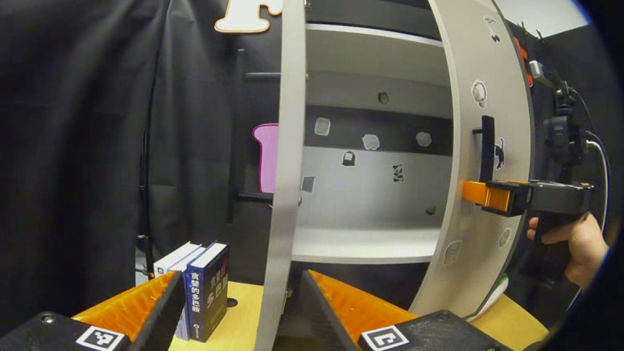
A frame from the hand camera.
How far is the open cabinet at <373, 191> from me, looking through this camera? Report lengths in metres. approx. 0.680 metres
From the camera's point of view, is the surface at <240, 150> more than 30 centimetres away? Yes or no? yes
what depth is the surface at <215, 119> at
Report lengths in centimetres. approx. 66.3 centimetres
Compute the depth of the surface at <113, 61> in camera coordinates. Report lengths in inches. approx. 16.4 inches
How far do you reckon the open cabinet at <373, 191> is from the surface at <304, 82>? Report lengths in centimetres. approx. 57.8 centimetres
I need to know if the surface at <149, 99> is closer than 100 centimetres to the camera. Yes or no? yes
